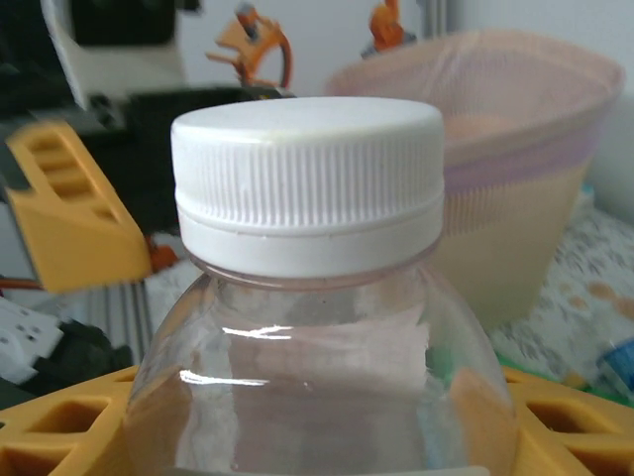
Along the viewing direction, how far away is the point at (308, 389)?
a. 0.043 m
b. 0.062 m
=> b.
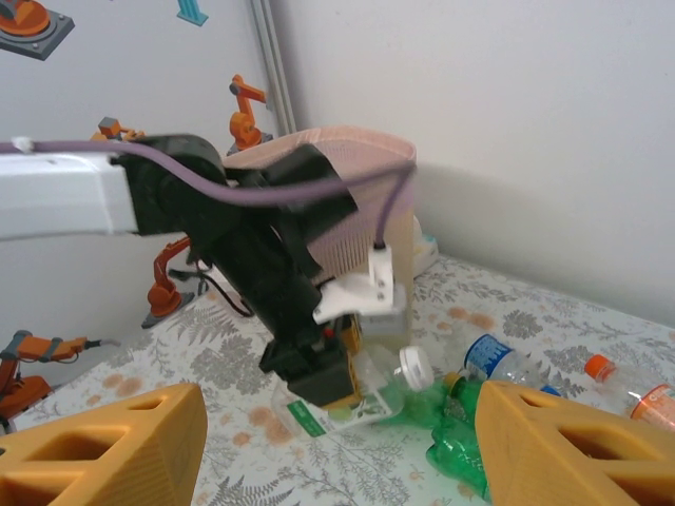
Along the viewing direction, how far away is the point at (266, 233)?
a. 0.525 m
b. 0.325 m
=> b.
